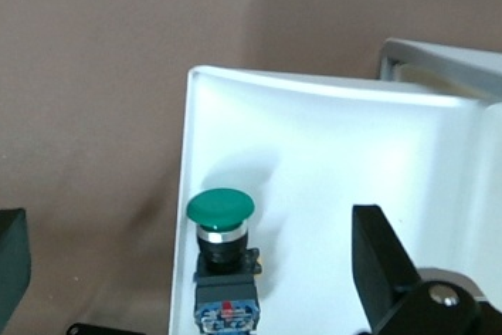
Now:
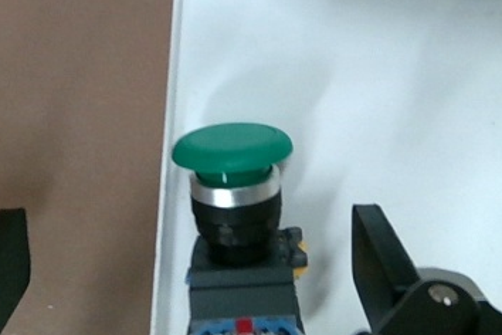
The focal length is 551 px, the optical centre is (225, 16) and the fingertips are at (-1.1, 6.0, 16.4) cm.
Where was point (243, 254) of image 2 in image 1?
[226, 267]
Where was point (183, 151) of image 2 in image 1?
[193, 211]
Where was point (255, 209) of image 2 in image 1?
[233, 243]
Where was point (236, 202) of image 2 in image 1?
[222, 240]
